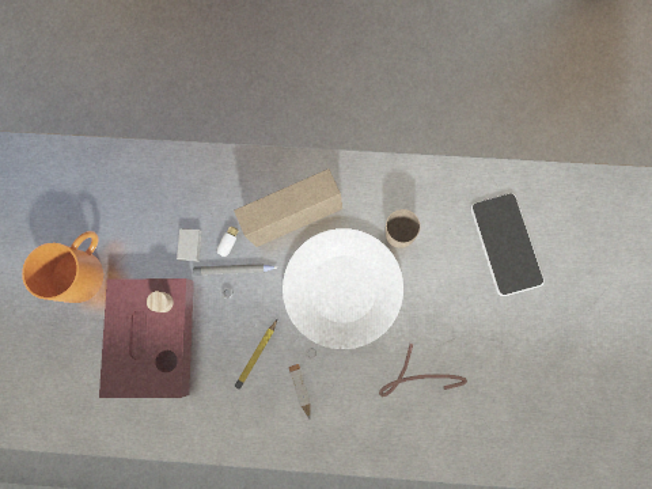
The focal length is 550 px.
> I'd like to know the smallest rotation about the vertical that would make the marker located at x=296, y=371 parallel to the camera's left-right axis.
~72°.
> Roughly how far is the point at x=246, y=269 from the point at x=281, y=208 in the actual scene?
~134 mm.
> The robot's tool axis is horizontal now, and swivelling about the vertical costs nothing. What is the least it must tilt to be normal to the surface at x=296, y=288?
~66°.
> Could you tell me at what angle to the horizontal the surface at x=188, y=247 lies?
~0°.
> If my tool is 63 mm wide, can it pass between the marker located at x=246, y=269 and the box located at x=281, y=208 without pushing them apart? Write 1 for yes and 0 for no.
0
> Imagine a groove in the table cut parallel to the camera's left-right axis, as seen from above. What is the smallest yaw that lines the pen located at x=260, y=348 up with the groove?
~60°.
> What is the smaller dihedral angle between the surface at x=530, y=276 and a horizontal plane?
~0°.
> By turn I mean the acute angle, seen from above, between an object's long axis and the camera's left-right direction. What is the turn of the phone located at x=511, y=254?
~75°.
